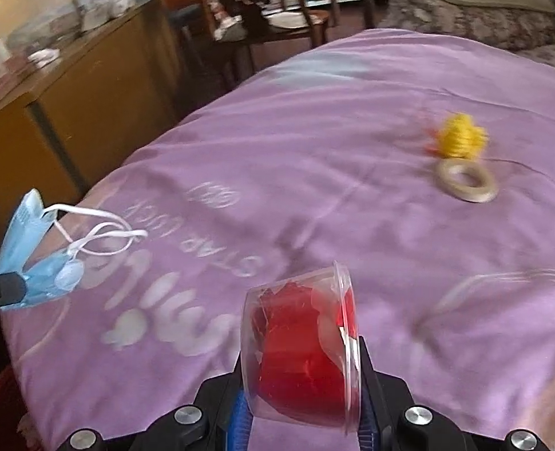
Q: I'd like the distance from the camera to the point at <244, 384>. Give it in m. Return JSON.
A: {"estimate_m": 0.092}
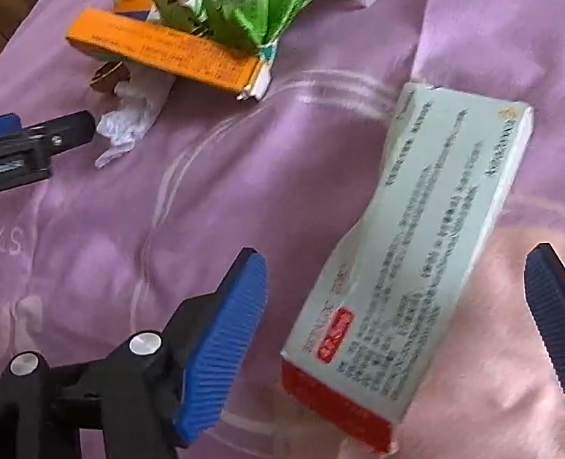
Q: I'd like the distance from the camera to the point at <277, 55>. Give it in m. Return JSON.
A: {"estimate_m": 0.202}
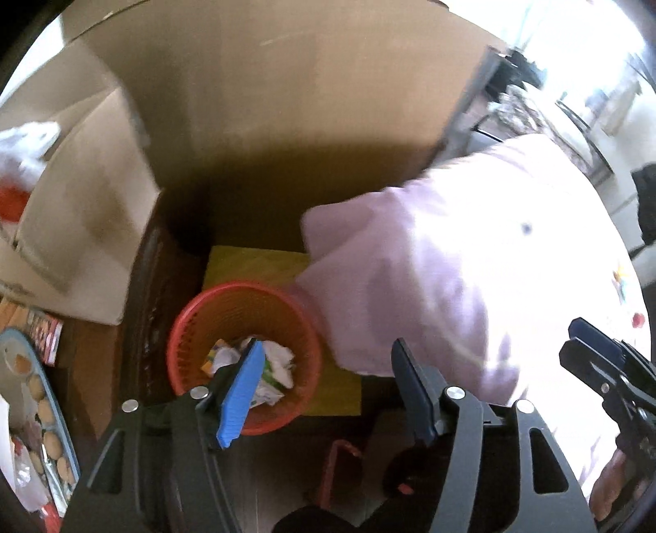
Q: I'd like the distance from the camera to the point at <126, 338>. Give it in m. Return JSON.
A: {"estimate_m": 0.248}
